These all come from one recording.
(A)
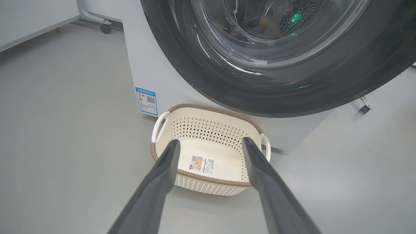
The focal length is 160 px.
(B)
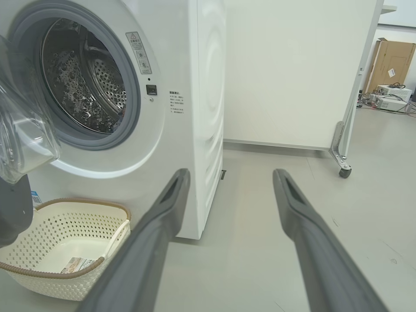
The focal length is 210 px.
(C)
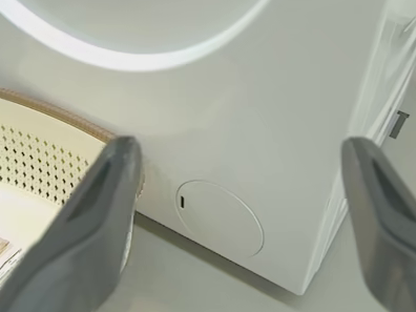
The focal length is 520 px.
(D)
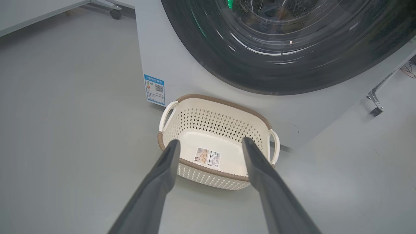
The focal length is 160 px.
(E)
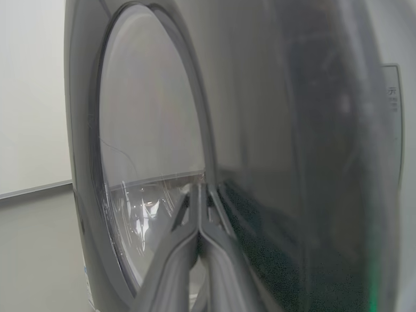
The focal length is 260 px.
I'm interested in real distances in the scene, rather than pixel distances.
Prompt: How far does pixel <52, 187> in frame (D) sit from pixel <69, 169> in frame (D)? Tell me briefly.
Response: They're about 1.8 in apart.

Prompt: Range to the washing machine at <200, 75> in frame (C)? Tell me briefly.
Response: It's about 18.3 in away.

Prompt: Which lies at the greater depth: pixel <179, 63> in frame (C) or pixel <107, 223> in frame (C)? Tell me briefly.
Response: I think pixel <179, 63> in frame (C).

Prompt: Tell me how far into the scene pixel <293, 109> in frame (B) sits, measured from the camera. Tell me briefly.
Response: The camera is 41.9 in from pixel <293, 109> in frame (B).

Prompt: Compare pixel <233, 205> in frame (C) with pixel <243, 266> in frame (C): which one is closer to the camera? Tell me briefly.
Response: It's pixel <233, 205> in frame (C).

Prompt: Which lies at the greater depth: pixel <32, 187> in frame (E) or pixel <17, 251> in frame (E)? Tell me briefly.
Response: I think pixel <32, 187> in frame (E).

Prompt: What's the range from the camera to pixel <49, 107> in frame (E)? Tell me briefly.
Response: Approximately 37.7 in.

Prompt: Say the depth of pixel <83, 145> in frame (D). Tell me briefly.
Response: Maybe 15.8 in.

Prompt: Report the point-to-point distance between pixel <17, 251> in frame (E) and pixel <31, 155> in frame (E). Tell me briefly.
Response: Roughly 14.6 in.

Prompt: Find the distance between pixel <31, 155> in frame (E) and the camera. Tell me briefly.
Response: Pixel <31, 155> in frame (E) sits about 37.8 in away.

